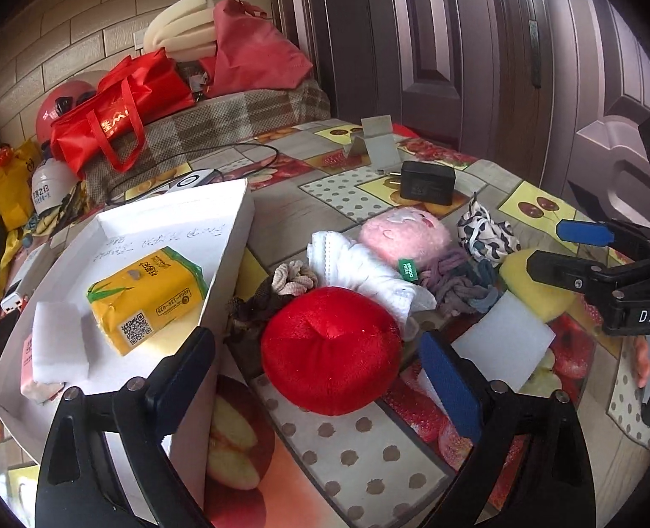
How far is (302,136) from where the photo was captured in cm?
50.4

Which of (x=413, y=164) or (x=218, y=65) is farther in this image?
(x=218, y=65)

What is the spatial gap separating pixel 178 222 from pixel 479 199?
374mm

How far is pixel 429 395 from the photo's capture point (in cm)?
12.3

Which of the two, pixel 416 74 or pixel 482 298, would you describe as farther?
pixel 416 74

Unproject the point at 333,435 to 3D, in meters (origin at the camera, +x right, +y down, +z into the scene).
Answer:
(0.005, 0.089, 0.114)

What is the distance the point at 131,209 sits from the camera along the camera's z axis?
10.26 inches

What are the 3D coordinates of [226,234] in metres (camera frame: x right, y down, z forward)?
(-0.100, -0.030, 0.252)

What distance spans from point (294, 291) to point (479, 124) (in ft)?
2.164

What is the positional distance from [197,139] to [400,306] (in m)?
0.662

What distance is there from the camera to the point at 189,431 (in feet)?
0.299

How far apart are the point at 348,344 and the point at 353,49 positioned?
863 mm

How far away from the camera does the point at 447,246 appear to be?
0.581 feet

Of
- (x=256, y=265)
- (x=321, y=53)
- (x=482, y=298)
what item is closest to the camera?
(x=482, y=298)

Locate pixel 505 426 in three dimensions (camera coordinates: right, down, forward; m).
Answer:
(0.050, 0.044, 0.048)

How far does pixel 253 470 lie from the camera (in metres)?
0.099

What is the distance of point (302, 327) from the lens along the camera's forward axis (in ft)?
0.382

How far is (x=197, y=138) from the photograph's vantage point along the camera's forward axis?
1.829 ft

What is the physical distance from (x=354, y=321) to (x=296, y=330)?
27mm

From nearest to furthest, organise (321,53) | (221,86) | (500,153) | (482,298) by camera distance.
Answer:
(482,298) < (500,153) < (221,86) < (321,53)

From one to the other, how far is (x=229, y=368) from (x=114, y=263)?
214 millimetres

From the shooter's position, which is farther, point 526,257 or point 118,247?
point 118,247

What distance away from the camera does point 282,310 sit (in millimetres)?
127
